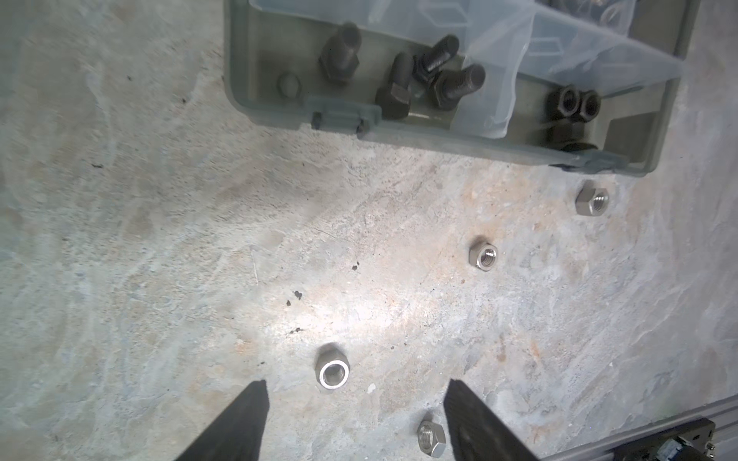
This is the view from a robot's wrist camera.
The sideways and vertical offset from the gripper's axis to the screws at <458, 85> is 2.7in to the right and 3.9in up.
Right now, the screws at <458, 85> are 7.0in from the gripper tips.
